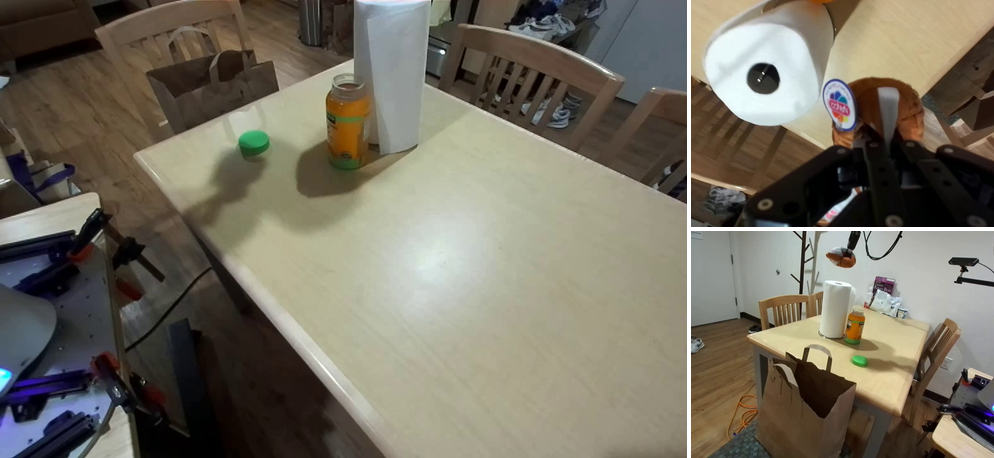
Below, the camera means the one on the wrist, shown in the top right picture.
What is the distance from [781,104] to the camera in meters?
0.302

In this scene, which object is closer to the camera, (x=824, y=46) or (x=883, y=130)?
(x=883, y=130)

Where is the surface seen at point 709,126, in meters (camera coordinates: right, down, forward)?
(-0.655, 0.065, 1.135)

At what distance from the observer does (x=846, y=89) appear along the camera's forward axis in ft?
0.467

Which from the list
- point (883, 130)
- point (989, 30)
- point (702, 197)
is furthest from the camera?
point (702, 197)

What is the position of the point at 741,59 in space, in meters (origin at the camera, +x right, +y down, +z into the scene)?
(-0.118, -0.064, 0.270)

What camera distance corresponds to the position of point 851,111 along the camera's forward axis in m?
0.146

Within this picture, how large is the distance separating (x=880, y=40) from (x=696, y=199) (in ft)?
8.303

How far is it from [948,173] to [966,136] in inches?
38.57

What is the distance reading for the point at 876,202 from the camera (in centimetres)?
7.7

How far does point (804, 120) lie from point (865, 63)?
0.763ft

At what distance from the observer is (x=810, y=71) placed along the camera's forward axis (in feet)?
0.910

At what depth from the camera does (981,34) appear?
51.2 centimetres

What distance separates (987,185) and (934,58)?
49.1 centimetres

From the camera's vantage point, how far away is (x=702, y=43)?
0.555 meters

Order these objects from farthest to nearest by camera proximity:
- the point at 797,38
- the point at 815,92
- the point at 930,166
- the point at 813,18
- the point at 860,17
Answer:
1. the point at 860,17
2. the point at 813,18
3. the point at 815,92
4. the point at 797,38
5. the point at 930,166

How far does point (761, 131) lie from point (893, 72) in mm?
1272

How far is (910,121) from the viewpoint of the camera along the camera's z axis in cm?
15.1

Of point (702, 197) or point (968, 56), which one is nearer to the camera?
point (968, 56)

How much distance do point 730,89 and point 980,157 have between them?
0.921ft

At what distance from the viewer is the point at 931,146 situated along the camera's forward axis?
162.3 centimetres

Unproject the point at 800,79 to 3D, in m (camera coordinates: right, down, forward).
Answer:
(-0.051, -0.042, 0.283)

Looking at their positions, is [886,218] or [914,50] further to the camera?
[914,50]
